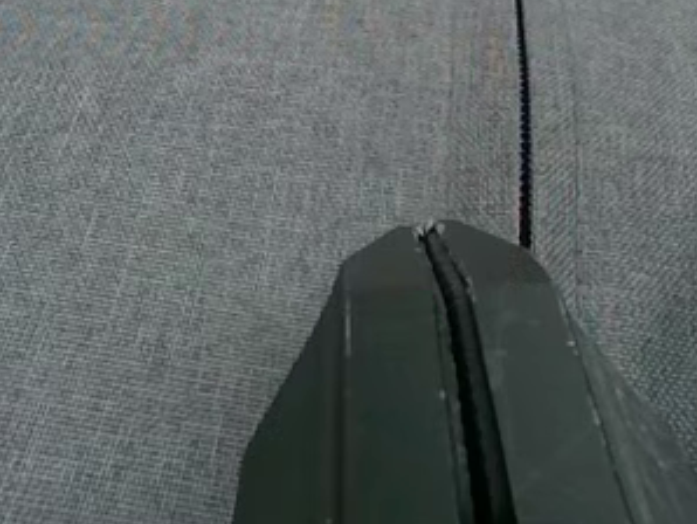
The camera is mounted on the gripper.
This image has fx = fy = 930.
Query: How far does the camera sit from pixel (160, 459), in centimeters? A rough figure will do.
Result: about 9 cm
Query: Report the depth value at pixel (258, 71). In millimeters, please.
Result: about 131 mm
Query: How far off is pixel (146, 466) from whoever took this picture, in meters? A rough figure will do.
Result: about 0.09 m
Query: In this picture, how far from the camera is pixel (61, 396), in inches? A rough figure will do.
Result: about 4 in
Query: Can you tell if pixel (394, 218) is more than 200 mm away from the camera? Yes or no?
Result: no
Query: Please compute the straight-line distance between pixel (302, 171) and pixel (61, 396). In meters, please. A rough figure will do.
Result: about 0.04 m
